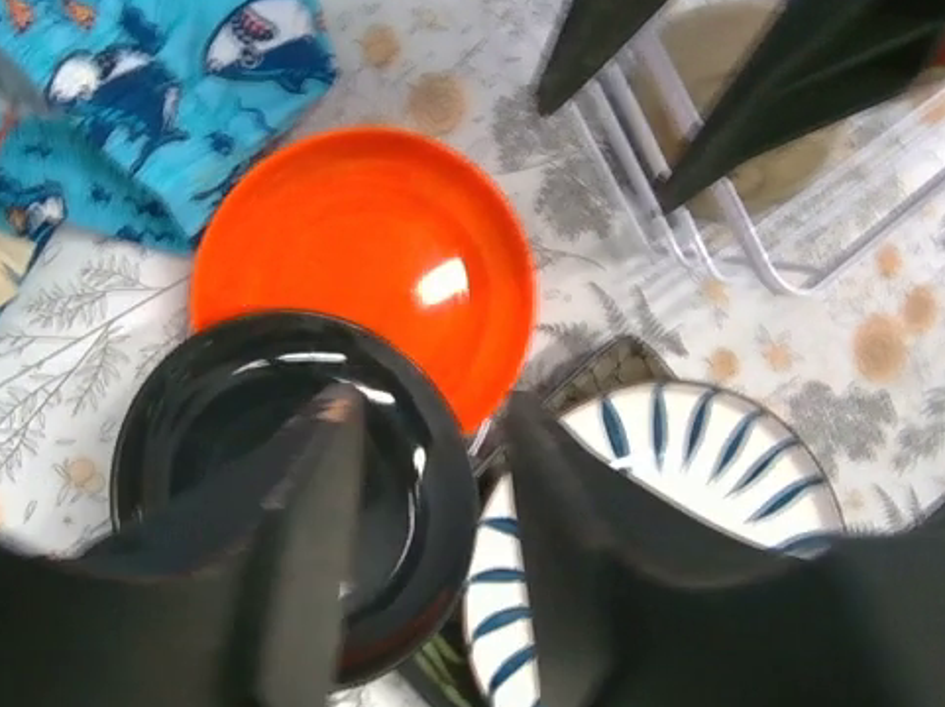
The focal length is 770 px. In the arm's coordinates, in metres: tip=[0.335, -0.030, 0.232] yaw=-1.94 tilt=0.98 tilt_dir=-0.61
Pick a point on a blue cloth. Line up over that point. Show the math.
Blue cloth: at (107, 69)
Where the gripper would land: (281, 377)
Offset right in the picture ≈ -0.074 m
Offset up in the picture ≈ 0.115 m
Picture right, in the arm's axes = (cos(yaw), sin(yaw)) = (cos(-1.94), sin(-1.94)) = (-0.361, -0.933)
Picture up, in the arm's axes = (-sin(yaw), cos(yaw)) = (0.933, -0.361)
Move = offset right · picture right + offset up · picture up = -0.074 · (-0.361, -0.933) + 0.115 · (0.933, -0.361) = (0.134, 0.028) m
Goal = tip + move = (0.335, -0.030) + (0.134, 0.028) = (0.469, -0.002) m
Distance to move = √(0.134² + 0.028²) = 0.137 m
Lined up before the move (within 0.02 m)? 0.137 ≥ 0.02, so no
